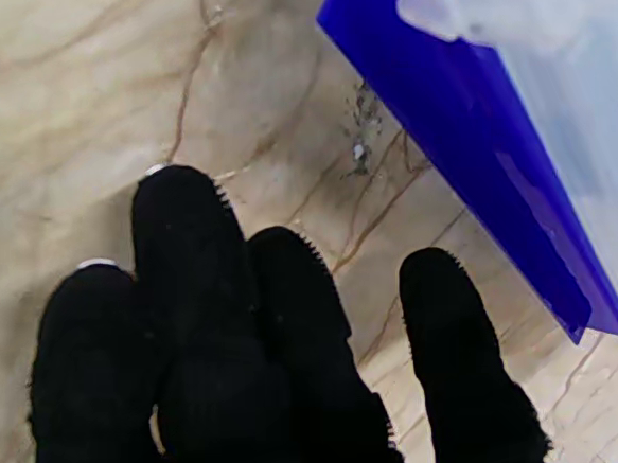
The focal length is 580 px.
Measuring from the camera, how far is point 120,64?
115mm

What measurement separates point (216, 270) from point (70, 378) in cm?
2.7

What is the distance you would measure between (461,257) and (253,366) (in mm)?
112

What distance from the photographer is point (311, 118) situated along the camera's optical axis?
0.137 metres

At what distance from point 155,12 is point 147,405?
7.0 centimetres

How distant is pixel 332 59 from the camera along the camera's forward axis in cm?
13.2

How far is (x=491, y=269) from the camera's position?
198 millimetres

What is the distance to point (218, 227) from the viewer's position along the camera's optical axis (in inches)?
4.04

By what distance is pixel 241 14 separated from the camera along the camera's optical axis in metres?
0.120

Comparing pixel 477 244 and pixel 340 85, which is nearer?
pixel 340 85

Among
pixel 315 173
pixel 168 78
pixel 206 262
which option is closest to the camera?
pixel 206 262

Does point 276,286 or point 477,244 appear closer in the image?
point 276,286

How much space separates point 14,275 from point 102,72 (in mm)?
45

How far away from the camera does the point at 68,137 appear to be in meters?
0.117

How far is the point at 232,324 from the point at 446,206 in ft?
0.314

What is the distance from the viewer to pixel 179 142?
0.416 ft

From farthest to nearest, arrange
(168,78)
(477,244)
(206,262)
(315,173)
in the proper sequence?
1. (477,244)
2. (315,173)
3. (168,78)
4. (206,262)

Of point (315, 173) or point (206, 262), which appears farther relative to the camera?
point (315, 173)

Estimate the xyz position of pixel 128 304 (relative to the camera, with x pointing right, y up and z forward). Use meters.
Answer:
(-0.029, -0.012, 0.099)

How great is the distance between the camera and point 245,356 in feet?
0.302

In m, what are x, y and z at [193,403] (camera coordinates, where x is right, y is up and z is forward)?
(-0.017, -0.026, 0.088)

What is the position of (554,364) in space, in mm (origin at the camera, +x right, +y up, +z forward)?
(117, -63, 258)
